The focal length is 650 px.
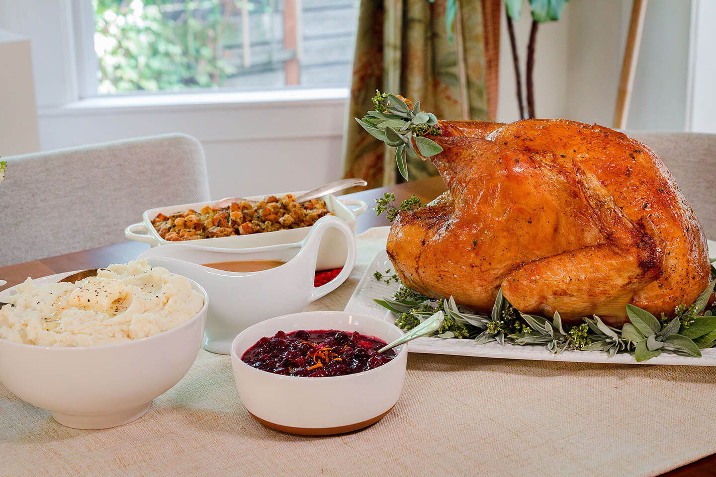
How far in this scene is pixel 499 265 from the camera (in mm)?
998

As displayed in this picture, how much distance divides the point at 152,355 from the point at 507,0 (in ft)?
9.21

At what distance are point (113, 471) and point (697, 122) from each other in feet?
10.4

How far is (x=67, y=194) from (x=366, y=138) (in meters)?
1.66

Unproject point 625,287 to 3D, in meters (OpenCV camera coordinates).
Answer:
(0.39, 0.07, 0.94)

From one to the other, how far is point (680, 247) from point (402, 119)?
47 cm

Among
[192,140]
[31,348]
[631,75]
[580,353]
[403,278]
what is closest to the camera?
[31,348]

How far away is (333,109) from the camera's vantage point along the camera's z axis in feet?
11.1

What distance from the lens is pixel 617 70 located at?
341cm

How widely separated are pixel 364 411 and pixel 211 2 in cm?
311

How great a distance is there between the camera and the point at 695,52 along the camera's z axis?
300 centimetres

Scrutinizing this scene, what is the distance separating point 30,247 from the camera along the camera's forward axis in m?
1.74

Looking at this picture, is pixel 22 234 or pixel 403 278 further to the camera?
pixel 22 234

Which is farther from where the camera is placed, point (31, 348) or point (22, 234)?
point (22, 234)

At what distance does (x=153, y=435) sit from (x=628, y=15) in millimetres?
3252

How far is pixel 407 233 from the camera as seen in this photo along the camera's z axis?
108 centimetres

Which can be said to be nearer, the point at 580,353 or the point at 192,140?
the point at 580,353

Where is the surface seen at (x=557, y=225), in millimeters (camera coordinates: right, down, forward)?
(307, -20, 996)

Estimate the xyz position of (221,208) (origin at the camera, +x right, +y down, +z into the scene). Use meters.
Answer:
(-0.30, -0.07, 1.42)

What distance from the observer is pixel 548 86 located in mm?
3758

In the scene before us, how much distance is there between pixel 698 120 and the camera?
3096 mm

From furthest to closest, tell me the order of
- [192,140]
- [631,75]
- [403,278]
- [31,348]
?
[631,75], [192,140], [403,278], [31,348]

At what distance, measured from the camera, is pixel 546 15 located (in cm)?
311
